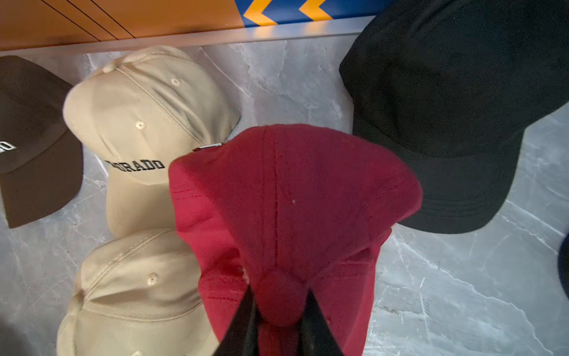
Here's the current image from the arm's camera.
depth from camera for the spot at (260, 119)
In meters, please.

around 0.287 meters

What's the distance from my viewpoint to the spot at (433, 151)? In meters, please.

around 0.213 meters

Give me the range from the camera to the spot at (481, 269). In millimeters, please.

around 227 millimeters

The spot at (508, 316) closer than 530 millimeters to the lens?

yes

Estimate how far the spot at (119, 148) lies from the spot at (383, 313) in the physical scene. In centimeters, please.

around 35.5 centimeters

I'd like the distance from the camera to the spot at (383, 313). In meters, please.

around 0.238 meters

